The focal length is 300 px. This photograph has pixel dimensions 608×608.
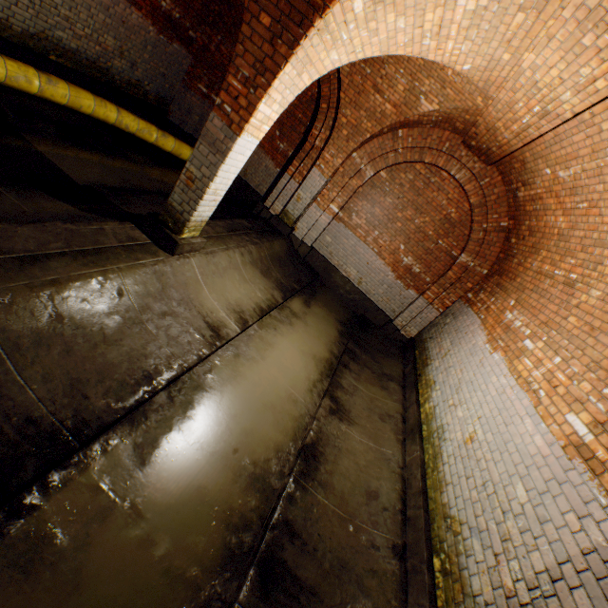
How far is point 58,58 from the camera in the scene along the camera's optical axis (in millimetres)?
5992

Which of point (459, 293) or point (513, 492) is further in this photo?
point (459, 293)

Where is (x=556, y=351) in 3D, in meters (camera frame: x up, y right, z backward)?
(-0.57, 3.02, -3.64)

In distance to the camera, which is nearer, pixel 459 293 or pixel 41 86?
pixel 41 86

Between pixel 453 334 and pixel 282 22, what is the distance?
5951 millimetres

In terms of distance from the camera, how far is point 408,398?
225 inches

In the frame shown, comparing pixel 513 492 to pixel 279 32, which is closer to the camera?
pixel 513 492

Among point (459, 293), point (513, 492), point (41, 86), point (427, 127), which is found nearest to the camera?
point (513, 492)

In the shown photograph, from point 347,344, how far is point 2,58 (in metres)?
7.60

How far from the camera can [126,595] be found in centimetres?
202

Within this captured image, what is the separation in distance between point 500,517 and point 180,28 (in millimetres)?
10875

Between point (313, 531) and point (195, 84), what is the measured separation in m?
10.4

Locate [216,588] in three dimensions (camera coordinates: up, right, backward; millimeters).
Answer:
(-2192, -677, -2342)

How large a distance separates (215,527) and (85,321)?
222 cm

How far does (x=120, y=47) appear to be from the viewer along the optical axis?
21.9 feet

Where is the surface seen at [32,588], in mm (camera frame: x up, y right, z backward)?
(-1680, -1601, -1795)

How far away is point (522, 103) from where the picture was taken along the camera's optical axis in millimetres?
3840

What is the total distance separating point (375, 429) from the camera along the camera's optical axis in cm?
476

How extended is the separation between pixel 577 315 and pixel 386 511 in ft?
10.7

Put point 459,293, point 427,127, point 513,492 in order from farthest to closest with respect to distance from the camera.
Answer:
point 459,293
point 427,127
point 513,492

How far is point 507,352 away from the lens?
4.45 metres

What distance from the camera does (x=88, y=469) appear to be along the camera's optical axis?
2.36 m

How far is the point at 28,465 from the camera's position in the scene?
2064 mm
